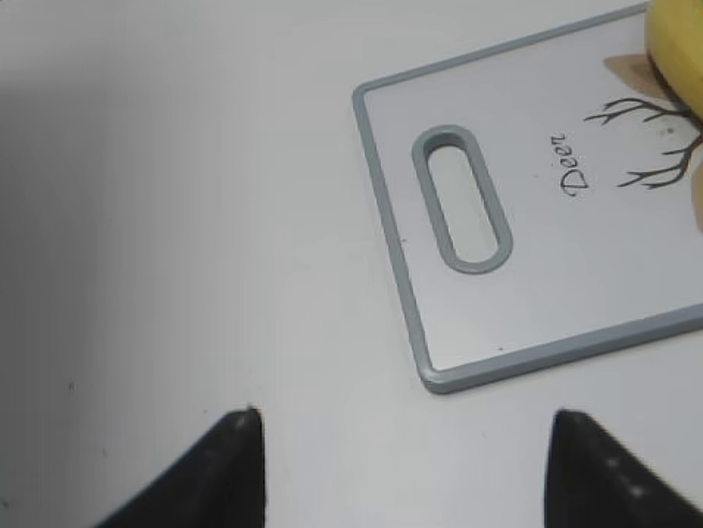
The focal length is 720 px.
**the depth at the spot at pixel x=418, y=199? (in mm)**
418 mm

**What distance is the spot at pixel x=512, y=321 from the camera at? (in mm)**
358 mm

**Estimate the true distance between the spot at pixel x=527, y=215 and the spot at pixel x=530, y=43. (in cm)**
13.9 cm

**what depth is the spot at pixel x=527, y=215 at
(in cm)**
39.3 cm

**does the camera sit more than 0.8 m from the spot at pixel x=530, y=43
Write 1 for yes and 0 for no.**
0

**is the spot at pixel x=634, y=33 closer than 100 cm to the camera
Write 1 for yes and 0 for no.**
1

